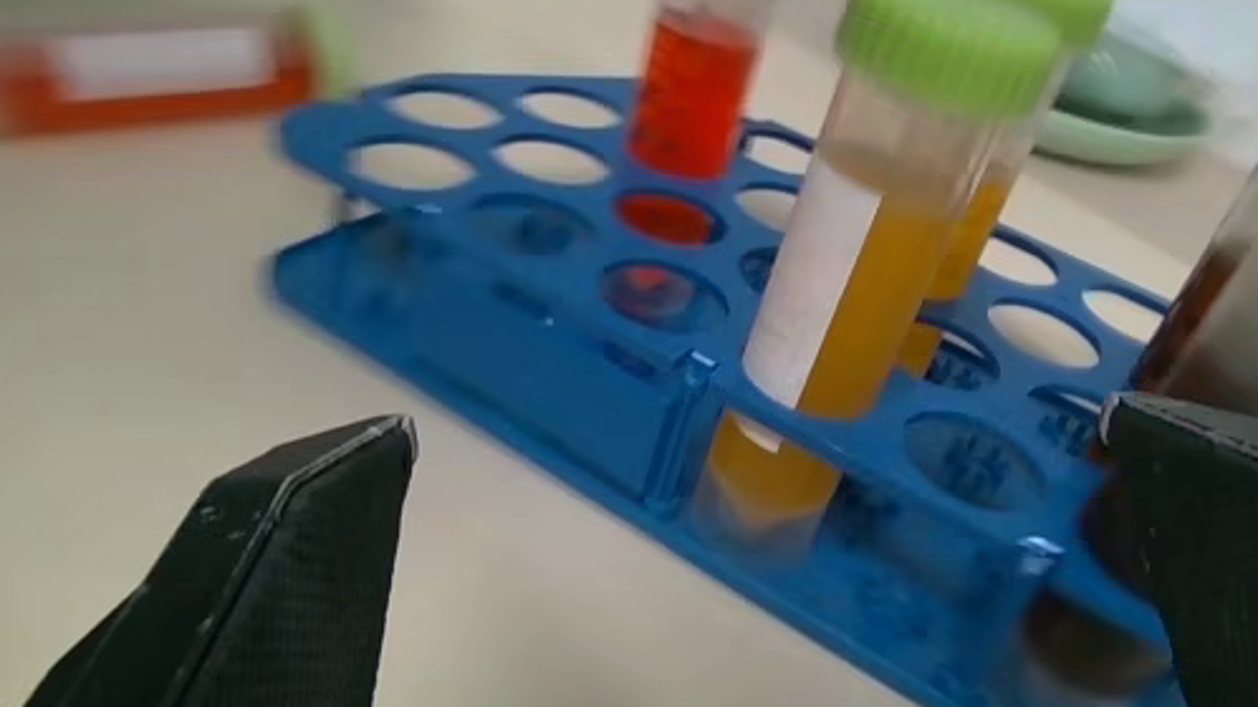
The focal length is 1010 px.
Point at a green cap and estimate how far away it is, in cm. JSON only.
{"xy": [951, 46], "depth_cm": 14.8}
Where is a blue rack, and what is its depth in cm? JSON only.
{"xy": [579, 337], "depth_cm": 20.8}
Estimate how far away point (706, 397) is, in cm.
19.9
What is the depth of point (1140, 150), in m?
0.504
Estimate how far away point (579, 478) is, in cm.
22.1
